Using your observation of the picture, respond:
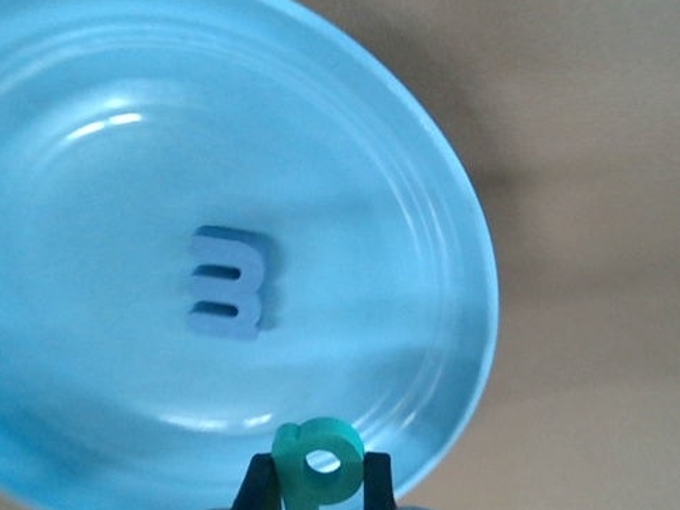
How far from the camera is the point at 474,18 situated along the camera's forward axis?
14.3 centimetres

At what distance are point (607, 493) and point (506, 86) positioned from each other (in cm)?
17.0

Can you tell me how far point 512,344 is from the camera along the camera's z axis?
18.6 centimetres

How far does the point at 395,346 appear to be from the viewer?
179mm

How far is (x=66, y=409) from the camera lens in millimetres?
199

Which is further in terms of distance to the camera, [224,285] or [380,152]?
[224,285]

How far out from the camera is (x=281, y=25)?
131mm

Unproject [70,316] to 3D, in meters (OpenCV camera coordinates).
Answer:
(-0.090, 0.021, 0.183)

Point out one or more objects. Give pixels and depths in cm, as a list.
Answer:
- round medium-blue plate [457,231]: 15.1 cm

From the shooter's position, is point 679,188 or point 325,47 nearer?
point 325,47

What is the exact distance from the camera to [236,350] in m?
0.187

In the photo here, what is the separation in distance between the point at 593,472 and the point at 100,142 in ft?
0.700

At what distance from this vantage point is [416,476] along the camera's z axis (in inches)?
7.13

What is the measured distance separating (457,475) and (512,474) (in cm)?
2.2

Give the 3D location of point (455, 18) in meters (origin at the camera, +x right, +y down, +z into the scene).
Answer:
(0.030, -0.062, 0.144)

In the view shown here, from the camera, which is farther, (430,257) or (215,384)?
(215,384)

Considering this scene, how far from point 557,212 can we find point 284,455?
0.107m

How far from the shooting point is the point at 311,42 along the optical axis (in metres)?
0.132
